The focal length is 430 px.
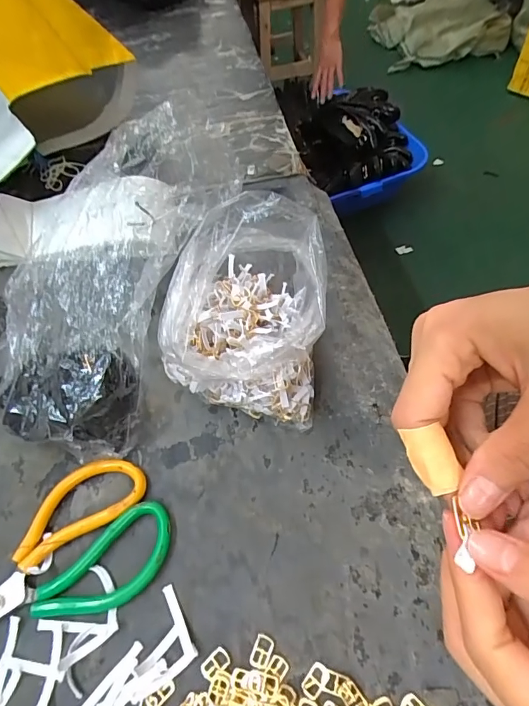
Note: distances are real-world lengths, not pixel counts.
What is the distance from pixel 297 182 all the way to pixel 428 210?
1.165 m

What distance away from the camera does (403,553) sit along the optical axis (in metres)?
0.305

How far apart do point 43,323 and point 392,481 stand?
0.291 meters

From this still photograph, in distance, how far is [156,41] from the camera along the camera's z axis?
778 mm

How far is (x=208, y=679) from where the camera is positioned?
0.273 metres

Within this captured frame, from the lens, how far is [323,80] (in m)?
1.313

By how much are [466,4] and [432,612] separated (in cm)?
256.5

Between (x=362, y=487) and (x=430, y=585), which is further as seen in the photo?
(x=362, y=487)

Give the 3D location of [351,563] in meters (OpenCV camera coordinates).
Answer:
(0.061, 0.147, 0.304)

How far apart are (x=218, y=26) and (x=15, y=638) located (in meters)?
0.911

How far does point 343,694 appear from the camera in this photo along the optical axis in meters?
0.265

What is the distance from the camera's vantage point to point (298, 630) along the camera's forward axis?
0.937 feet

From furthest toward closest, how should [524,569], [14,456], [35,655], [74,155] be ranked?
[74,155] → [14,456] → [35,655] → [524,569]

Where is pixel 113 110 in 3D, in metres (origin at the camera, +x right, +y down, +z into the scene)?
(-0.206, -0.331, 0.594)

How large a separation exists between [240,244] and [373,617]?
0.300 meters

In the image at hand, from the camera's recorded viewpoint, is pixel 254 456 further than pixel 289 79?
No

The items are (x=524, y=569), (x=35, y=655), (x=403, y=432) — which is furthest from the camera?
(x=35, y=655)

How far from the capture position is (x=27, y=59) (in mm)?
415

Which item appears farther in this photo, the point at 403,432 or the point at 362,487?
the point at 362,487

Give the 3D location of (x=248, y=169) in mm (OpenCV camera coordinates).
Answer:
(-19, -218, 517)

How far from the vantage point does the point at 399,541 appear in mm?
309

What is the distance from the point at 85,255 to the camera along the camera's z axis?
1.105ft

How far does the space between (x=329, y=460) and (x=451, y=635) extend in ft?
0.603
